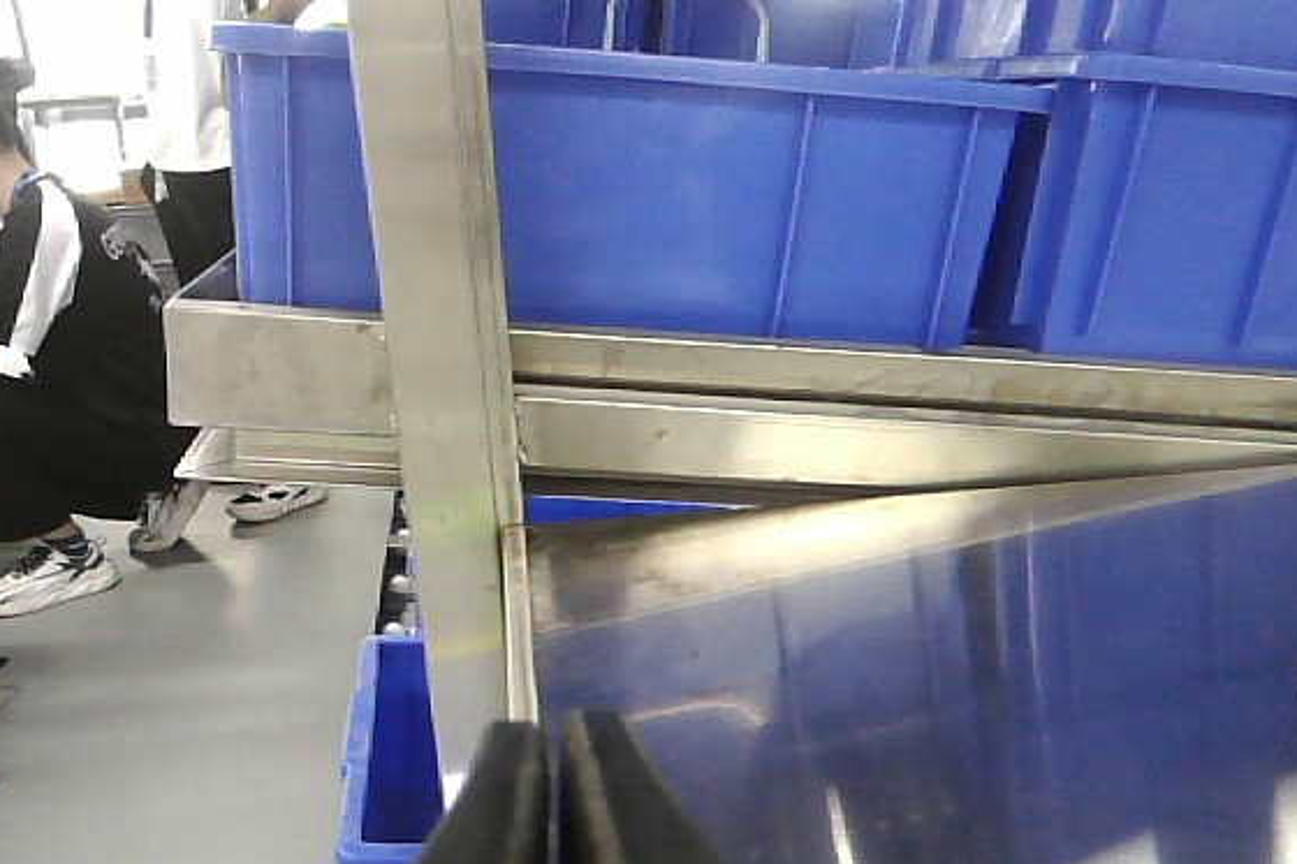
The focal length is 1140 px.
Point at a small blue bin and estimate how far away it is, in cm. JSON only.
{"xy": [1159, 242], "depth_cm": 67.5}
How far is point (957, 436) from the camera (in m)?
0.66
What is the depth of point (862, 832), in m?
0.37
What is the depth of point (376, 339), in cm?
66.0
